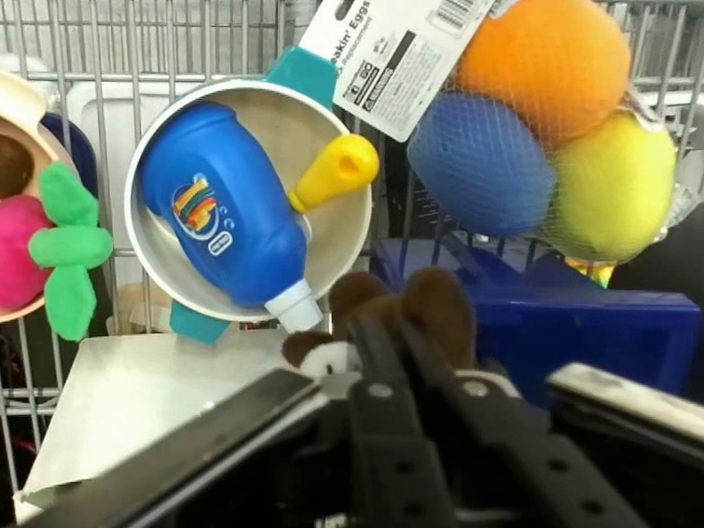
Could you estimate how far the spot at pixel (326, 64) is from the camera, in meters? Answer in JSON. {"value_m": 0.328}
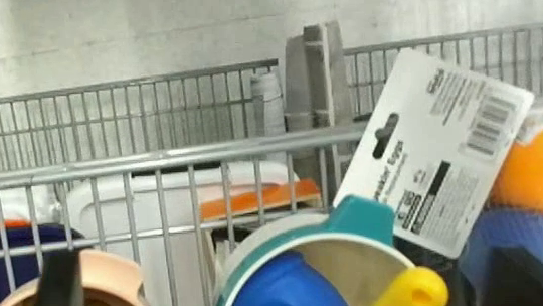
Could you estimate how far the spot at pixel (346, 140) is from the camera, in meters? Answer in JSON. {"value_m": 0.455}
